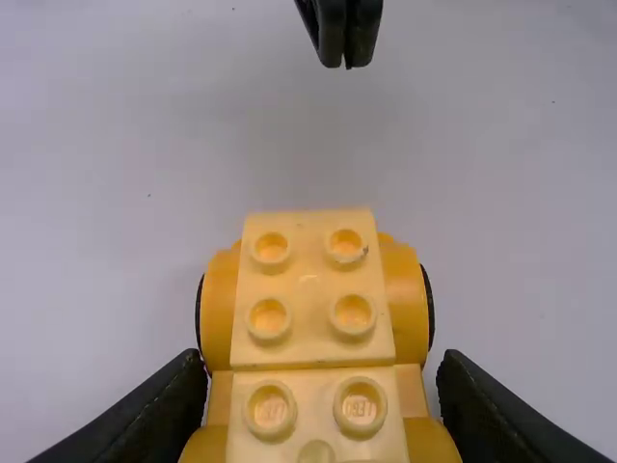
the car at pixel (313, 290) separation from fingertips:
2.5 cm
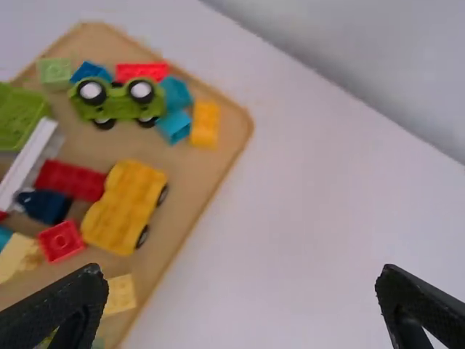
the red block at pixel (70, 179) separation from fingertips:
26.1 cm
